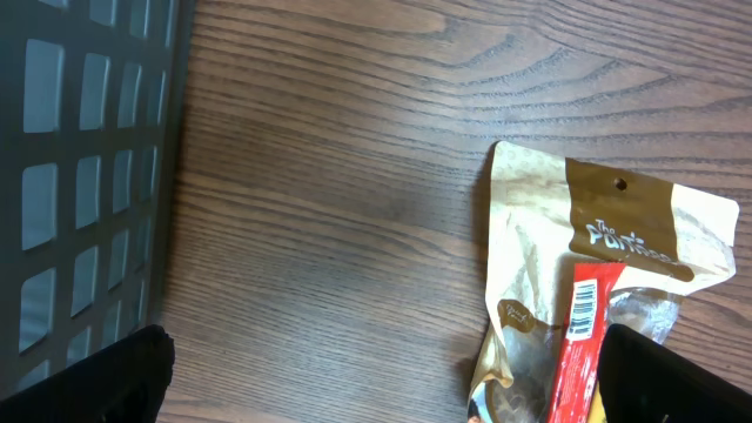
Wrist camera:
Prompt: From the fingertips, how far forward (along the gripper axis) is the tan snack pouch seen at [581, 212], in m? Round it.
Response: That'd be 0.12 m.

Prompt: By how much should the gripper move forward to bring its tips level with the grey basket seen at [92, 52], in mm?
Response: That'd be 71 mm.

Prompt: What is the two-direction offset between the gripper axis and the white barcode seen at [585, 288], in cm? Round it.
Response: In the tool frame, pointing the fingers straight at the white barcode seen at [585, 288] calls for a shift of 11 cm right and 5 cm down.

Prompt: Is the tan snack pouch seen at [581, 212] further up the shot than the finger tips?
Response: Yes.

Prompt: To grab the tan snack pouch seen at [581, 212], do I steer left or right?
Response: Easy: right.

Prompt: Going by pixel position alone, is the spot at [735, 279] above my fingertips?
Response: Yes.

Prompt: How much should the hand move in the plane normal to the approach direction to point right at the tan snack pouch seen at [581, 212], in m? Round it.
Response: Move the gripper 0.12 m right and 0.02 m down.

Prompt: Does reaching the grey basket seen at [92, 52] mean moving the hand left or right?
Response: Left, I think.

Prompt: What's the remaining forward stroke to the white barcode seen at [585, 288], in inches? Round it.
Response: About 4 in along the axis.

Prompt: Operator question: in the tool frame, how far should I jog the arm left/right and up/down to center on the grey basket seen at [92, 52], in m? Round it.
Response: Aligning the claw with the grey basket seen at [92, 52] in the gripper's own frame takes 0.10 m left and 0.06 m up.

